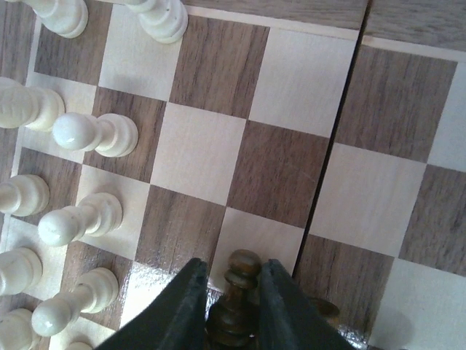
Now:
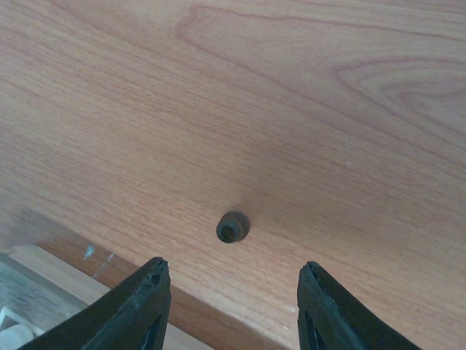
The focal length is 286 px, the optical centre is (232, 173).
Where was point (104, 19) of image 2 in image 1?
out of view
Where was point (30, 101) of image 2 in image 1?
out of view
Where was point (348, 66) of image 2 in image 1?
out of view
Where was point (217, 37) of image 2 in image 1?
out of view
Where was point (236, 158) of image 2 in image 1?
out of view
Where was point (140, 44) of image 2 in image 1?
out of view
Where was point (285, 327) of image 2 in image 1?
out of view
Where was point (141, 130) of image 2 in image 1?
out of view
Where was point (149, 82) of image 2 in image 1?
out of view
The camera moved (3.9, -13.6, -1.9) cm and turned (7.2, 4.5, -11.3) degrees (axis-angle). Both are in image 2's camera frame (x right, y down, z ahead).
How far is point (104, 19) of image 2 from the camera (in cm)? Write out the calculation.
Same point in image 1: out of view, so can't triangulate
Depth by eye ≈ 16.9 cm
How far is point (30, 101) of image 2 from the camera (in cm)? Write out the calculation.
Same point in image 1: out of view, so can't triangulate
Depth by eye ≈ 17.0 cm
